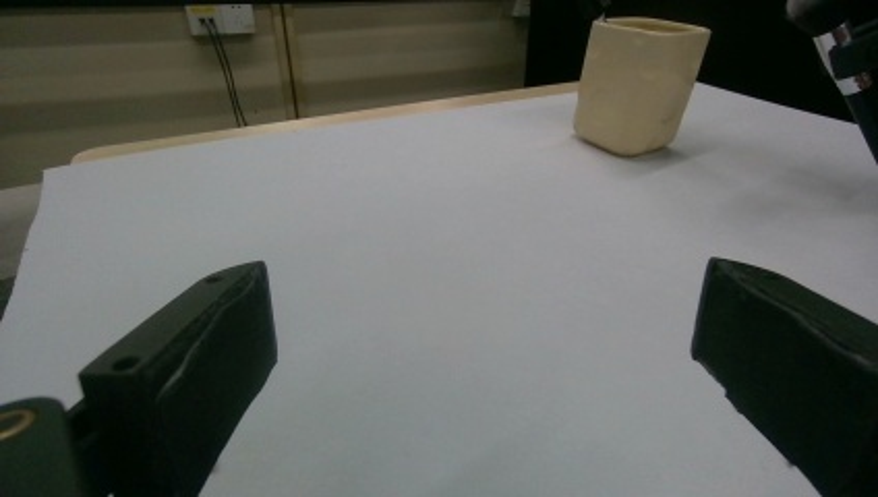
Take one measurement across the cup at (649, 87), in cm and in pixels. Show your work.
Actual size: about 9.6 cm
Opposite edges: (583, 71), (687, 97)
Apparent size = sqrt((687 - 583)^2 + (97 - 71)^2) = 107 px
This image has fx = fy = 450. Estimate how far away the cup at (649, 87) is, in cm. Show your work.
Distance = focal length * actual size / apparent size = 450 * 9.6 / 107 = 40.4 cm
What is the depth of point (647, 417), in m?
0.19
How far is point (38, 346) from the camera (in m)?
0.21
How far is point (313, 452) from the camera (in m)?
0.17
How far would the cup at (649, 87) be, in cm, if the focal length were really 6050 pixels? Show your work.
Distance = focal length * actual size / apparent size = 6050 * 9.6 / 107 = 542.8 cm
